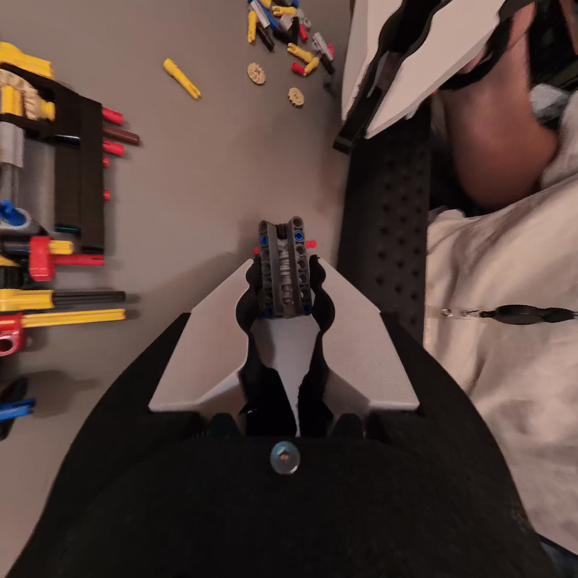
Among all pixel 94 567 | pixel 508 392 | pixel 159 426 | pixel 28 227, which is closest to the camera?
pixel 94 567

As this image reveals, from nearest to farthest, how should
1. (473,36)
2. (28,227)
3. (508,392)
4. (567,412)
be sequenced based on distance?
(28,227) < (473,36) < (567,412) < (508,392)

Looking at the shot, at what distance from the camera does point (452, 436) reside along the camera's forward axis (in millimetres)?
57

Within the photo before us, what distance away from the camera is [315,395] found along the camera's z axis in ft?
0.531

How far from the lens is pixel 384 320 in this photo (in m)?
0.091

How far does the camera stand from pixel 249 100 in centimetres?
16.5

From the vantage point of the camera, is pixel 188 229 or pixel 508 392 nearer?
pixel 188 229

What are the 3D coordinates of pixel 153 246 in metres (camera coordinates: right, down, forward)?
(-0.069, -0.022, 0.124)

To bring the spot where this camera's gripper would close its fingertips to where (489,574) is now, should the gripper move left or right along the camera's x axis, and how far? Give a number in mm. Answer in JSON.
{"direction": "right", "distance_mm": 30}

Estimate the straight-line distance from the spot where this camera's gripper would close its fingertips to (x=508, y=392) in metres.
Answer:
0.236

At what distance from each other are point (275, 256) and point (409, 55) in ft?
0.344

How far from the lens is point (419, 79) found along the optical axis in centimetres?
10.7

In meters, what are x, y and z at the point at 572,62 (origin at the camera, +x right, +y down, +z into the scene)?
(2.519, -2.016, 2.155)

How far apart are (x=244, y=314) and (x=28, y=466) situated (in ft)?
0.328

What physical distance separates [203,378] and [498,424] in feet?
0.950

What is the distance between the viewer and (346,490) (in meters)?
0.045

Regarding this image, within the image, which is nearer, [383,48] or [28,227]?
[28,227]

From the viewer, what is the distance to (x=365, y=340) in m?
0.083

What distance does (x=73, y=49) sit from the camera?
114 millimetres

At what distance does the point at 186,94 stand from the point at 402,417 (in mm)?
188

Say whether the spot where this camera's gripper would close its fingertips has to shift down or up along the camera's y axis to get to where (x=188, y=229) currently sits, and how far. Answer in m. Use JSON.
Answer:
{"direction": "up", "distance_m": 0.018}

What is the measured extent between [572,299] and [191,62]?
34.3 centimetres

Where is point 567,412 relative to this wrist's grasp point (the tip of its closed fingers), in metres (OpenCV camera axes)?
(0.222, 0.113, 0.040)

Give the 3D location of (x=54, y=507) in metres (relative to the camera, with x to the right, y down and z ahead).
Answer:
(-0.045, 0.041, 0.046)

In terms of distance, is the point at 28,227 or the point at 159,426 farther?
the point at 28,227

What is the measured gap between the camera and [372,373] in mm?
72

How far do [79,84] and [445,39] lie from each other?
166 mm
